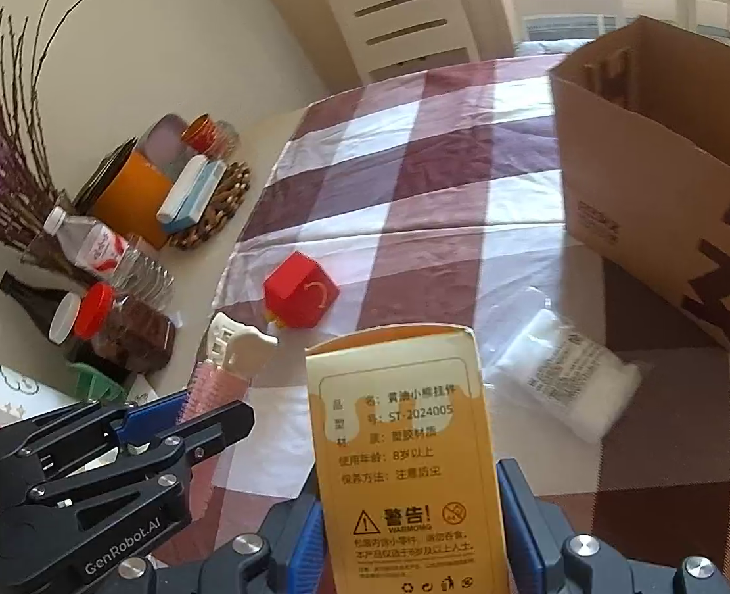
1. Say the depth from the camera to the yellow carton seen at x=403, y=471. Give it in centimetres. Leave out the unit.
9.0
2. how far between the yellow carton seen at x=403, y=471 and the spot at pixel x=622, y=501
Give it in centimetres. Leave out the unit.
21.1
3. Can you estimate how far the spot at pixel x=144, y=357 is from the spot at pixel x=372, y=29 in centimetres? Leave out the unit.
107.1
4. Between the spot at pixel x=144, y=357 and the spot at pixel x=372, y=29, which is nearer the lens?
spot at pixel x=144, y=357
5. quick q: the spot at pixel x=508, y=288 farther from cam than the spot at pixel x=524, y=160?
No.
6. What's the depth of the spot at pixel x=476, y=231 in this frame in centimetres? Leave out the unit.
36.0
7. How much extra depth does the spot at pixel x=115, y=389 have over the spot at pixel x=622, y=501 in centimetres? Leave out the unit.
27.5
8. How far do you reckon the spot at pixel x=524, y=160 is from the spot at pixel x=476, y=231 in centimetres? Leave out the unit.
10.7
